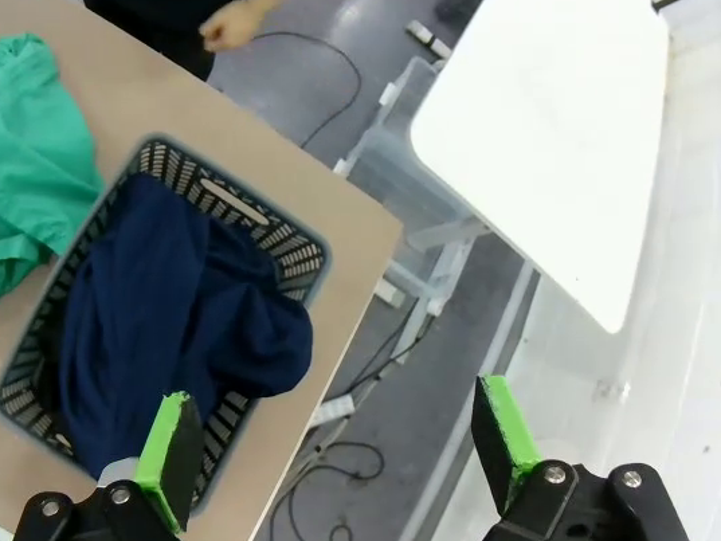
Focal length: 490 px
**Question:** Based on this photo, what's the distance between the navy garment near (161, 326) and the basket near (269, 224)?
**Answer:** 7.3 in

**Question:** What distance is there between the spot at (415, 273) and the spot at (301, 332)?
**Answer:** 52.1 in

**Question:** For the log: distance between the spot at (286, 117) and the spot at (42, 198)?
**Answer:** 49.8 in

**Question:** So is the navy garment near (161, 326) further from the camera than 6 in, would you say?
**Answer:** Yes

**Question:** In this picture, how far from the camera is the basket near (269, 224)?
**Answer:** 19.5 in

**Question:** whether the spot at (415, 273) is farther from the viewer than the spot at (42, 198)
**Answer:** Yes

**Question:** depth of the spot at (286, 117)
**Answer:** 62.2 in

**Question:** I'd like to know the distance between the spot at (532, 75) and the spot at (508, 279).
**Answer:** 46.9 in

